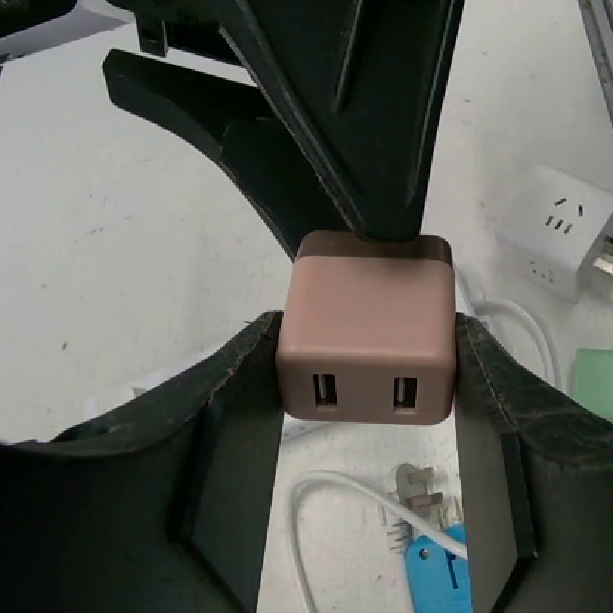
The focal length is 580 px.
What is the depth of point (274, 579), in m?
0.38
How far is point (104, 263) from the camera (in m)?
0.53
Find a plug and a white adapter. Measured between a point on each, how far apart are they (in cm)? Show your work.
Plug: at (365, 355), depth ≈ 12.4 cm
White adapter: at (556, 232), depth ≈ 35.6 cm
Gap in the image plane ≈ 11.3 cm
Depth gap = 35.6 - 12.4 = 23.2 cm
Straight-line distance = sqrt(gap in the image plane^2 + depth gap^2) = sqrt(11.3^2 + 23.2^2) = 25.8 cm
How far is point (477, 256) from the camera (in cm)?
42.9
